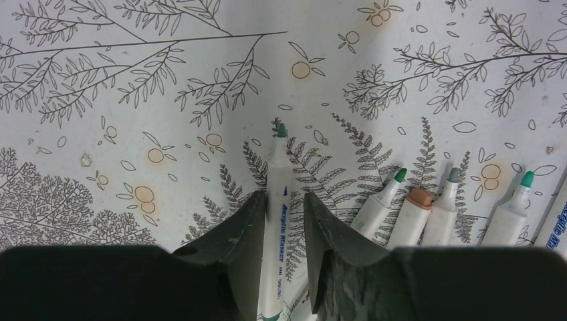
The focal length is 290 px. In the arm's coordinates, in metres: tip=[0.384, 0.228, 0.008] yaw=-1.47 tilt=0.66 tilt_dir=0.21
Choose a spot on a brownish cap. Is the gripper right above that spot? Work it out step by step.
Brownish cap: pixel (420, 196)
Where the gripper would land: (284, 199)
Offset right in the image ~ 0.067 m
Offset up in the image ~ 0.003 m
Image right, in the arm's axes = (cos(yaw), sin(yaw)) = (cos(-1.47), sin(-1.47)) = (0.101, -0.995)
Image up, in the arm's axes = (-sin(yaw), cos(yaw)) = (0.995, 0.101)
Move = offset right * image right + offset up * image up = 0.067 * (0.101, -0.995) + 0.003 * (0.995, 0.101) = (0.010, -0.066) m
Target = tip + move = (0.384, 0.228) + (0.010, -0.066) = (0.394, 0.162) m
Length of the move = sqrt(0.010**2 + (-0.066)**2) = 0.067 m
Lined up (within 0.02 m)? 0.067 >= 0.02, so no
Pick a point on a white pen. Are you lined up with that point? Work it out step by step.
White pen: pixel (280, 170)
Where the gripper would land: (284, 199)
Offset right in the image ~ -0.001 m
Offset up in the image ~ 0.015 m
Image right, in the arm's axes = (cos(yaw), sin(yaw)) = (cos(-1.47), sin(-1.47)) = (0.101, -0.995)
Image up, in the arm's axes = (-sin(yaw), cos(yaw)) = (0.995, 0.101)
Move = offset right * image right + offset up * image up = -0.001 * (0.101, -0.995) + 0.015 * (0.995, 0.101) = (0.015, 0.003) m
Target = tip + move = (0.384, 0.228) + (0.015, 0.003) = (0.399, 0.231) m
Length of the move = sqrt(0.015**2 + 0.003**2) = 0.015 m
Lined up (within 0.02 m)? 0.015 < 0.02, so yes
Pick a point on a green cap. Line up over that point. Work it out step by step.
Green cap: pixel (528, 177)
Where the gripper would land: (284, 199)
Offset right in the image ~ 0.115 m
Offset up in the image ~ 0.014 m
Image right, in the arm's axes = (cos(yaw), sin(yaw)) = (cos(-1.47), sin(-1.47)) = (0.101, -0.995)
Image up, in the arm's axes = (-sin(yaw), cos(yaw)) = (0.995, 0.101)
Move = offset right * image right + offset up * image up = 0.115 * (0.101, -0.995) + 0.014 * (0.995, 0.101) = (0.026, -0.113) m
Target = tip + move = (0.384, 0.228) + (0.026, -0.113) = (0.410, 0.115) m
Length of the move = sqrt(0.026**2 + (-0.113)**2) = 0.116 m
Already lined up (within 0.02 m)? 0.116 >= 0.02, so no
